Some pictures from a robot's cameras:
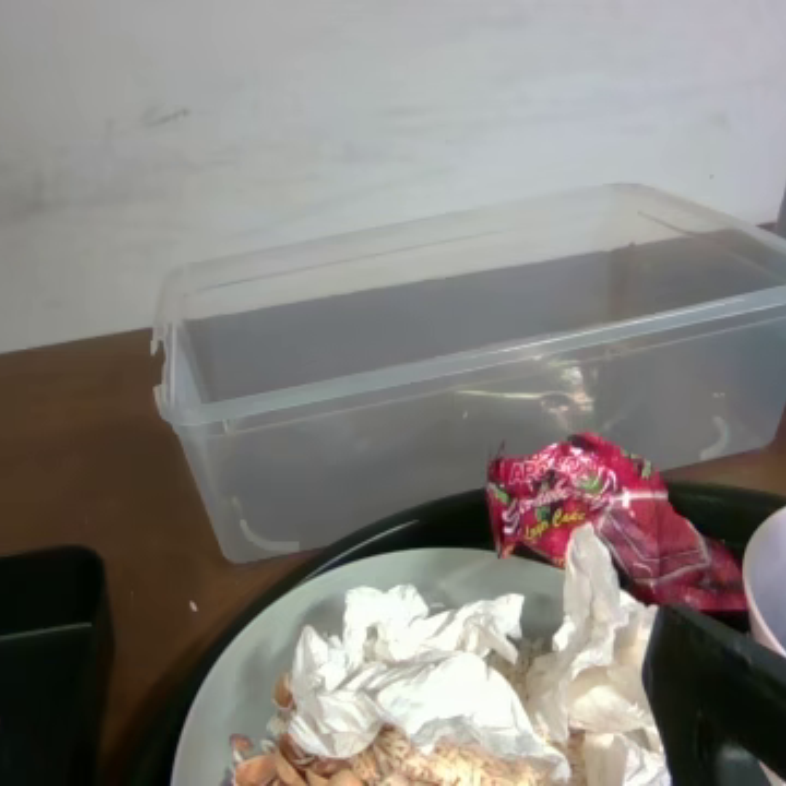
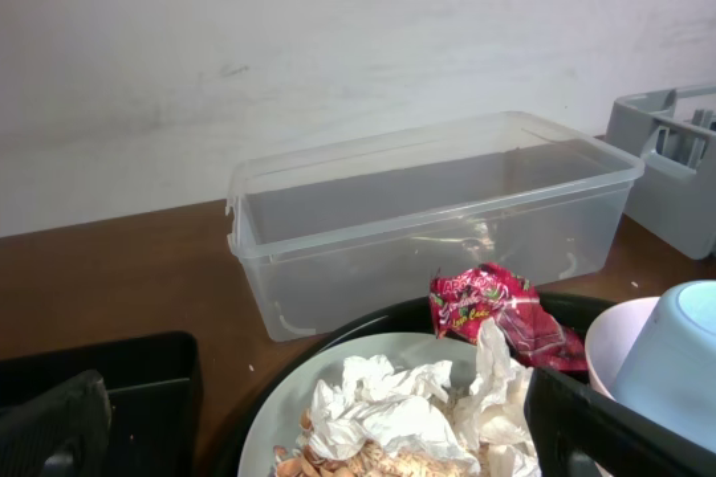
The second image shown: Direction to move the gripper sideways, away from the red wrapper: left.
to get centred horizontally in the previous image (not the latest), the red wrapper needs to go left.
